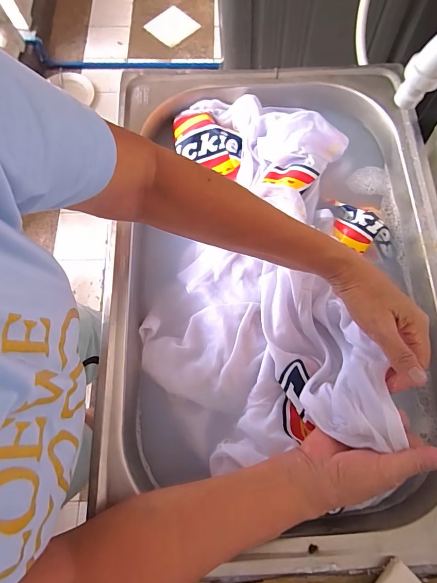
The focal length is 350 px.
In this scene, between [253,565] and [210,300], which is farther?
[210,300]

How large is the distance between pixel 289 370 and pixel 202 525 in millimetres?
174

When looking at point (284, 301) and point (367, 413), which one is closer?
point (367, 413)

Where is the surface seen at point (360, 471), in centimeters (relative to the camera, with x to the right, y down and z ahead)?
(12.2, 15.4, 28.7)

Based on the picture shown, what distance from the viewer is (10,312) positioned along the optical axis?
0.679ft

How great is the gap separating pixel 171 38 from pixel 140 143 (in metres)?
1.714

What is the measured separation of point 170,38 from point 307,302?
1.754 meters

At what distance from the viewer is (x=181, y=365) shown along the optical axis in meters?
0.409

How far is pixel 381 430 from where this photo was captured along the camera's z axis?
294mm

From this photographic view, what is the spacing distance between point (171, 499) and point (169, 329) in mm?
186

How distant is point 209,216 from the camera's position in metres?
0.321

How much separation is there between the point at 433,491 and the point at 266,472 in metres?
0.183

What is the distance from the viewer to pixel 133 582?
26.5 centimetres

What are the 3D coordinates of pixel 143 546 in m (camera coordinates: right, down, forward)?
(-0.060, 0.206, 0.282)

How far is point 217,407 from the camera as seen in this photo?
1.309ft

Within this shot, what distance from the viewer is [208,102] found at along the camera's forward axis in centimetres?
50.4

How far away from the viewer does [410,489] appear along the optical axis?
350 mm

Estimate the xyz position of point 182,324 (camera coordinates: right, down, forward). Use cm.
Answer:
(-4.3, 4.2, 43.8)

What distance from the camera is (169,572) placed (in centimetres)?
27.3

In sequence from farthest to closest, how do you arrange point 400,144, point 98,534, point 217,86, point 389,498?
point 217,86 → point 400,144 → point 389,498 → point 98,534

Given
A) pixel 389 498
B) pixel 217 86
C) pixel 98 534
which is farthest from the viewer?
pixel 217 86

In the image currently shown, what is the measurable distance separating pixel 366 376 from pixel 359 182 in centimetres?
27.9

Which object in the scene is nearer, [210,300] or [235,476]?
[235,476]
